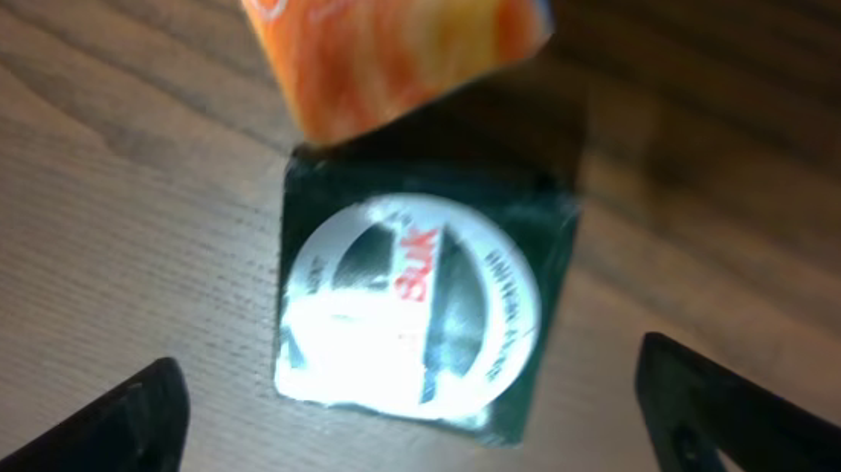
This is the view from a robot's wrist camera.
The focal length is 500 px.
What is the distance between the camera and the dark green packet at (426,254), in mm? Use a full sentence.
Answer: The depth of the dark green packet at (426,254) is 107mm.
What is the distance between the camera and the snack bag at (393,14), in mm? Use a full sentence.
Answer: The depth of the snack bag at (393,14) is 87mm.
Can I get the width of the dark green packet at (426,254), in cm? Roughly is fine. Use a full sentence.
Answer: The span of the dark green packet at (426,254) from edge to edge is 6cm.
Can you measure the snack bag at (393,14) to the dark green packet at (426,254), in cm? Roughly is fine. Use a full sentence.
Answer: The real-world distance between the snack bag at (393,14) and the dark green packet at (426,254) is approximately 5cm.
